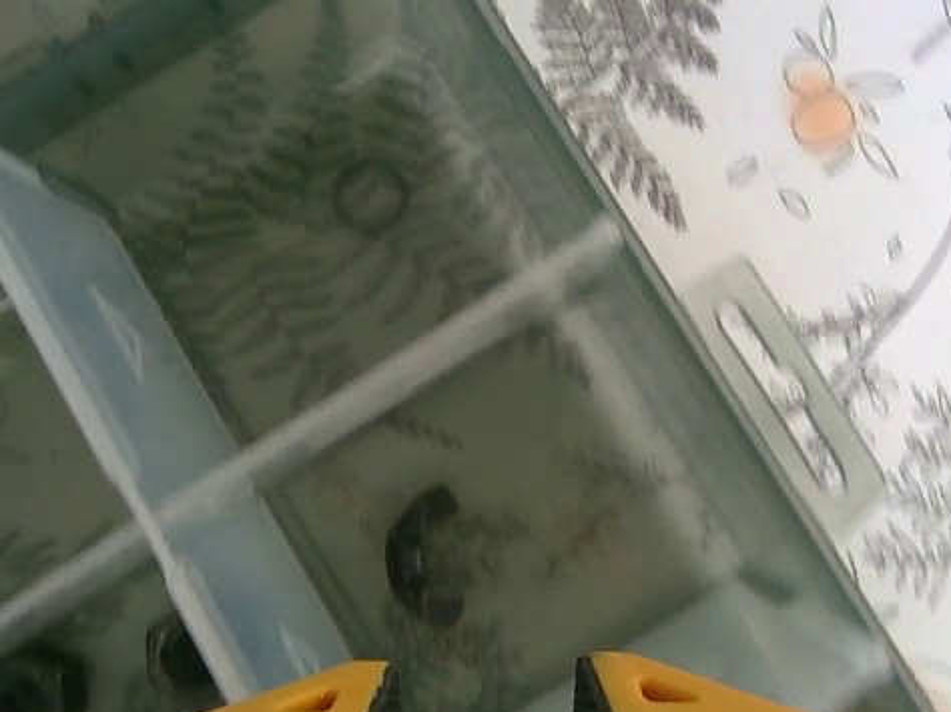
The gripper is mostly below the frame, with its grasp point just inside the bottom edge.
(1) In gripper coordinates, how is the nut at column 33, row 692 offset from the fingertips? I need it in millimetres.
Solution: left by 87 / down by 43 / forward by 41
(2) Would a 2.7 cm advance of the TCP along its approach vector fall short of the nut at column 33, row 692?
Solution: yes
